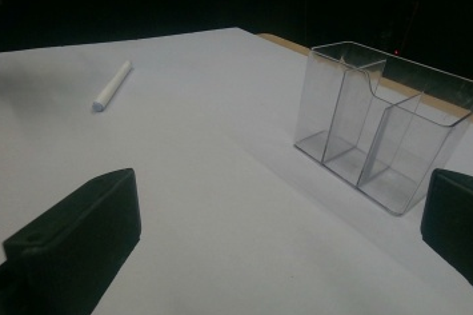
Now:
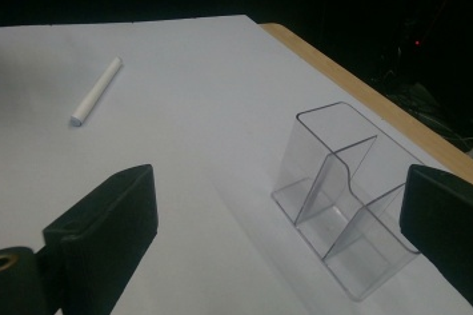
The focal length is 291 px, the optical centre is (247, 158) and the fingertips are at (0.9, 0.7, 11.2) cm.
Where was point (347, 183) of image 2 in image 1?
[369, 91]
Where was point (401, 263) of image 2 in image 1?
[437, 146]
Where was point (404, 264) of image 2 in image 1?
[439, 147]
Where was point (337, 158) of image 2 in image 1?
[356, 70]
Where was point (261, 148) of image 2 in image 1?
[275, 115]
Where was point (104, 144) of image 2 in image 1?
[127, 122]
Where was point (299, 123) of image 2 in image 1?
[312, 55]
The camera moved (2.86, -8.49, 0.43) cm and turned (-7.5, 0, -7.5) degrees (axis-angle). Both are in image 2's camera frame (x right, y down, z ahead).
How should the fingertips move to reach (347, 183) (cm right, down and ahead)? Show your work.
Same point in image 1: (369, 91)
Lens distortion: small
With the camera's turn undone = (369, 91) rotated by (7.5, 0, 7.5) degrees = (384, 67)
Shift in y = 67 − 183 = -116 px
Pixels from centre = 67 − 158 = -91 px
Depth = (focal length × move down − pixels from centre × move ahead) / shift = (291 × (-8.49) − (-91) × 0.43) / (-116) = (-2470.59 − (-39.13)) / (-116) = -2431.46 / (-116) = 21.0 cm
Right of the camera = (x − centre x) × depth / focal length = (347 − 247) × 21.0 / 291 = 7.2 cm
Down from the camera = (y − centre y) × depth / focal length = (183 − 158) × 21.0 / 291 = 1.8 cm
Offset = (right, down, depth) − fingertips = (7.2, 1.8, 21.0) − (0.9, 0.7, 11.2) = (6.3, 1.1, 9.8) cm
Would closing now pinch that exact spot? no
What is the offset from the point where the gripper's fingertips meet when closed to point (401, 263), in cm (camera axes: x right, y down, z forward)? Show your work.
Same point in image 1: (437, 146)
Lens distortion: small
With the camera's turn undone = (437, 146) rotated by (7.5, 0, 7.5) degrees = (441, 133)
Shift in y = 133 − 263 = -130 px
Pixels from centre = 133 − 158 = -25 px
Depth = (focal length × move down − pixels from centre × move ahead) / shift = (291 × (-8.49) − (-25) × 0.43) / (-130) = (-2470.59 − (-10.75)) / (-130) = -2459.84 / (-130) = 18.9 cm
Right of the camera = (x − centre x) × depth / focal length = (401 − 247) × 18.9 / 291 = 10.0 cm
Down from the camera = (y − centre y) × depth / focal length = (263 − 158) × 18.9 / 291 = 6.8 cm
Offset = (right, down, depth) − fingertips = (10.0, 6.8, 18.9) − (0.9, 0.7, 11.2) = (9.1, 6.1, 7.7) cm
Would closing now pinch that exact spot? no
